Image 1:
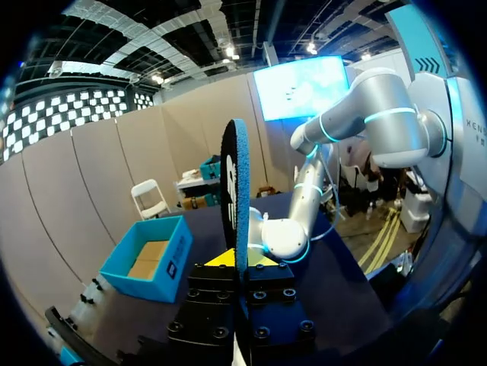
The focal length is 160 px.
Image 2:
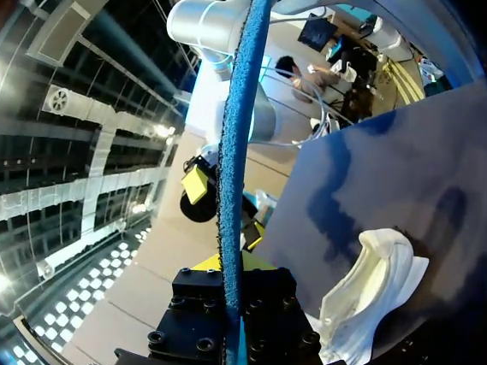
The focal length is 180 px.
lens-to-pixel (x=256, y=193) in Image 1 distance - 2.5 m
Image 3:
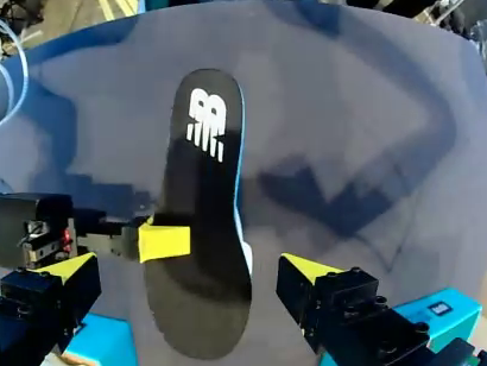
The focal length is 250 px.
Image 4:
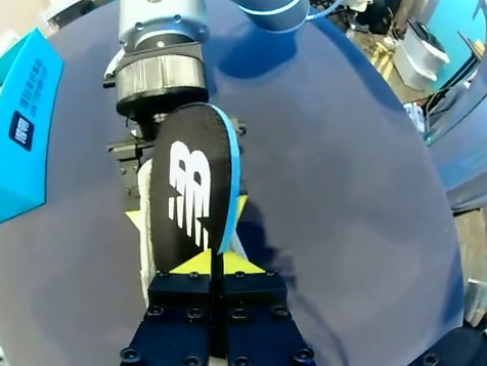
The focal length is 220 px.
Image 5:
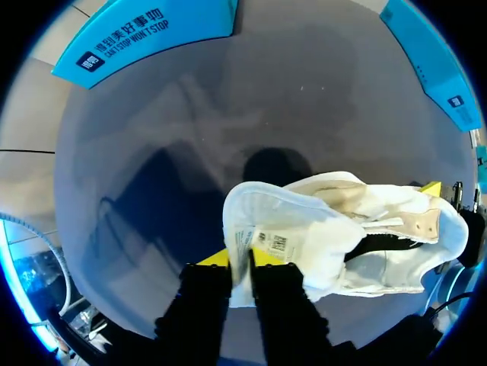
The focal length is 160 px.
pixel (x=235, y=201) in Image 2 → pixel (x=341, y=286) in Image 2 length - 0.2 m
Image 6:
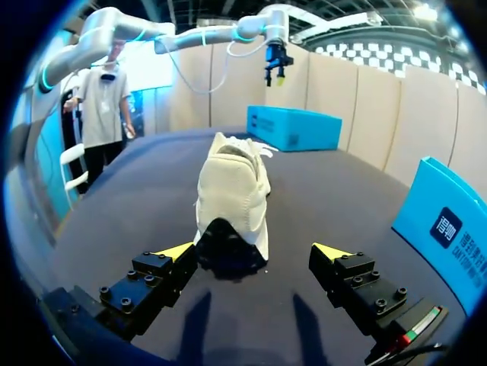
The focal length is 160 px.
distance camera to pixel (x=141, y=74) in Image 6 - 1.1 m
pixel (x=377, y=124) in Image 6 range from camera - 1.8 m
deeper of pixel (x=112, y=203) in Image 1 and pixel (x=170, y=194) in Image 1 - Pixel (x=170, y=194) in Image 1
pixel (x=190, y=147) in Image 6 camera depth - 0.6 m
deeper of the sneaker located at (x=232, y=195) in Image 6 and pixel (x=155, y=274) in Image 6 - The sneaker located at (x=232, y=195) in Image 6
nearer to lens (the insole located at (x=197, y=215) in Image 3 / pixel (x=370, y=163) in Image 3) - The insole located at (x=197, y=215) in Image 3
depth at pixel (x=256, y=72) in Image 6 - 1.6 m
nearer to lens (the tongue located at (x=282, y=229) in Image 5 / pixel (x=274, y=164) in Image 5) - The tongue located at (x=282, y=229) in Image 5
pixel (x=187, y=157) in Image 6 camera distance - 0.5 m
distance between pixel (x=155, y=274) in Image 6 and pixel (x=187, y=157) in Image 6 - 0.4 m
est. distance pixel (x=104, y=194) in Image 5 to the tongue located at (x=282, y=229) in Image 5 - 0.3 m
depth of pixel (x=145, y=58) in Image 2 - 4.3 m
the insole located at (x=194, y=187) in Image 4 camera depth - 0.1 m
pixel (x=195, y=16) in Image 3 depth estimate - 0.4 m
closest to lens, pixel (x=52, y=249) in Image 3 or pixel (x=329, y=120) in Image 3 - Pixel (x=52, y=249) in Image 3
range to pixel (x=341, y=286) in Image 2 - 0.2 m
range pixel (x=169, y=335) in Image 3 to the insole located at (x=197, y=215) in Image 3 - 0.1 m
